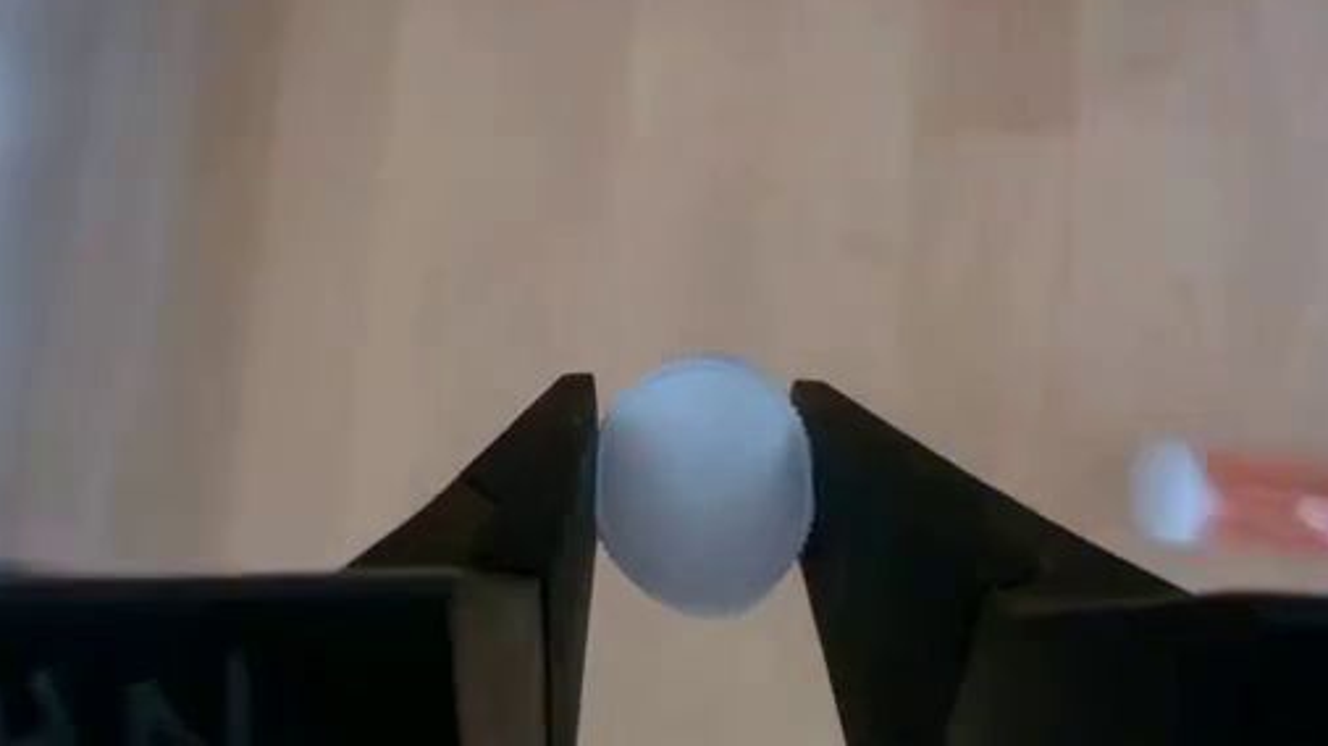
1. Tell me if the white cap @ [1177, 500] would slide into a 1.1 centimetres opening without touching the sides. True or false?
false
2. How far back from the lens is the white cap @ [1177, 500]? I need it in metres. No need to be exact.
0.27 metres
